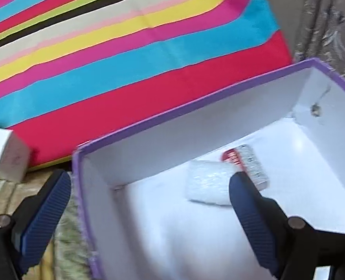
the red-and-white packet at (x=245, y=161) depth from viewpoint:
28.4 centimetres.
3D dist the striped cloth at (x=88, y=35) to the point at (x=342, y=100):
37.2 centimetres.
depth difference (the point at (x=312, y=9) farther than the point at (x=114, y=125)):
50.5 centimetres.
farther from lens, the striped cloth at (x=88, y=35) or the point at (x=13, y=89):
The striped cloth at (x=88, y=35).
Euclidean distance the red-and-white packet at (x=245, y=161) to the point at (x=5, y=258):
26.9 centimetres.
